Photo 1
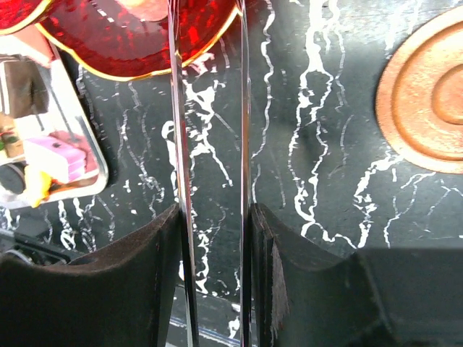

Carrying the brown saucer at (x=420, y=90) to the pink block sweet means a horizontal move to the left in the frame.
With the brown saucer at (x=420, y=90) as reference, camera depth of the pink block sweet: farther.
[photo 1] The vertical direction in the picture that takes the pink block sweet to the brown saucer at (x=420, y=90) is up.
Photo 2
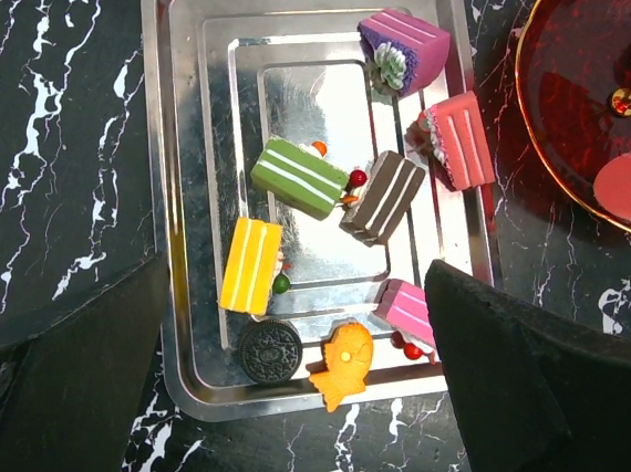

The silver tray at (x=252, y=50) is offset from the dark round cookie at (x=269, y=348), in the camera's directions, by 2 cm left, 23 cm up and 4 cm forward.
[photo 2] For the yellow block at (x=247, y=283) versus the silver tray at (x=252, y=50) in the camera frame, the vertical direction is down.
